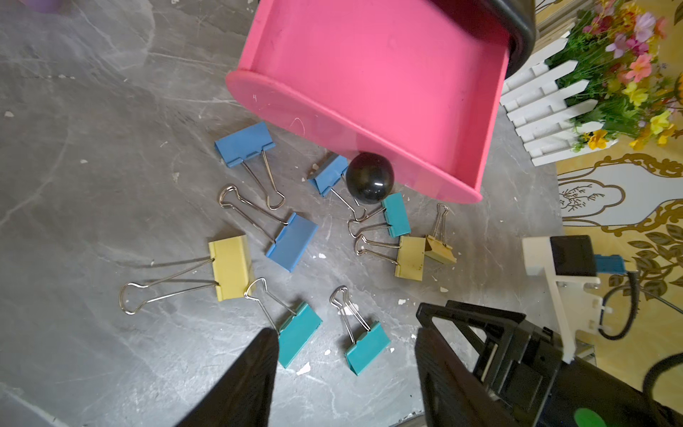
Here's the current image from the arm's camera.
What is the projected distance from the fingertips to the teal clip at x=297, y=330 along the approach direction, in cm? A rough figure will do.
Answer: Approx. 9 cm.
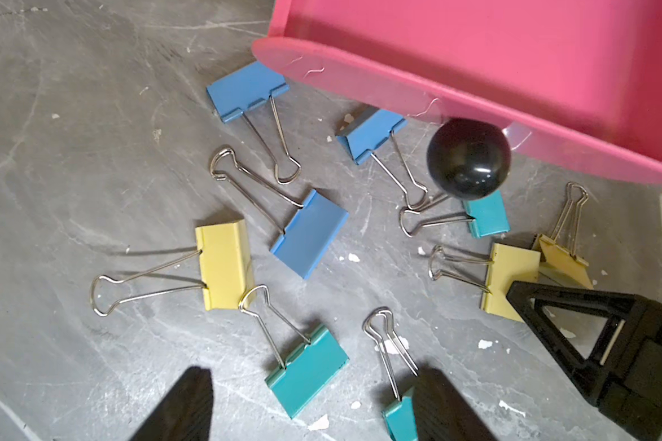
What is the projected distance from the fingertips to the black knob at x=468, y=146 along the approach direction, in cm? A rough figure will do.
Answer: Approx. 6 cm.
